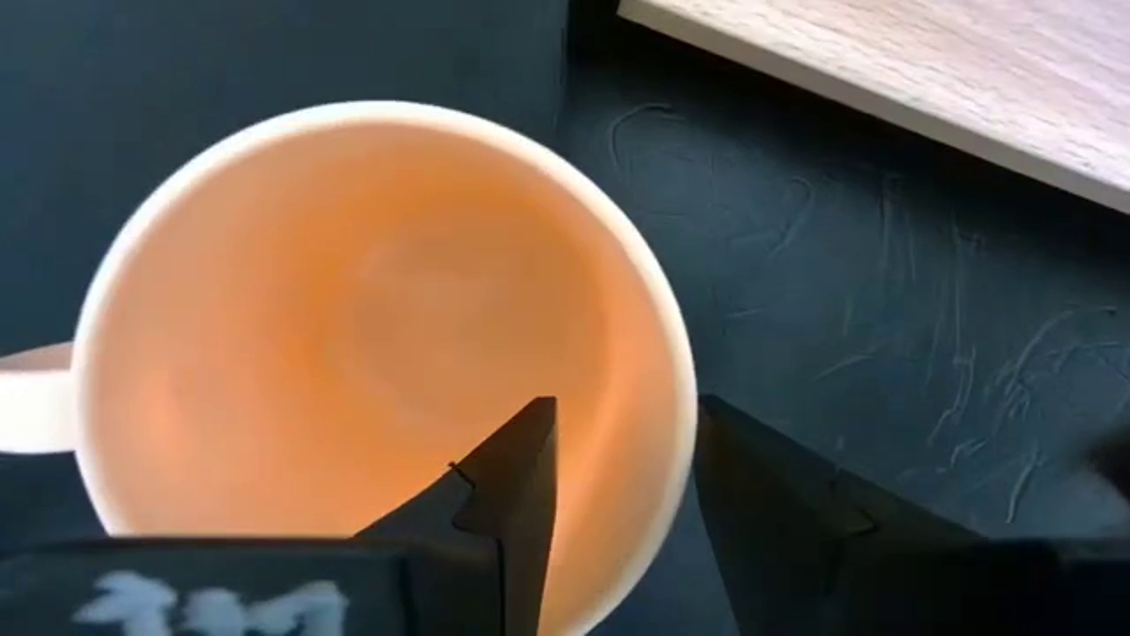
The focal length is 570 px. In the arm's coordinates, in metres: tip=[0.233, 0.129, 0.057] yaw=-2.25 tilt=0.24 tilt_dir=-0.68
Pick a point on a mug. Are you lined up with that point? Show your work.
Mug: at (382, 336)
Going straight down, the gripper lands at: (622, 417)
Gap right in the image ≈ -0.055 m
Gap up in the image ≈ 0.011 m
Image right, in the arm's axes = (cos(yaw), sin(yaw)) = (cos(-2.25), sin(-2.25)) = (-0.628, -0.778)
Image up, in the arm's axes = (-sin(yaw), cos(yaw)) = (0.778, -0.628)
Move = gap right × image right + gap up × image up = -0.055 × (-0.628, -0.778) + 0.011 × (0.778, -0.628) = (0.043, 0.036) m
Goal = tip + move = (0.233, 0.129) + (0.043, 0.036) = (0.276, 0.165) m
Distance to move = √(0.043² + 0.036²) = 0.056 m
Lined up (within 0.02 m)? 0.056 ≥ 0.02, so no
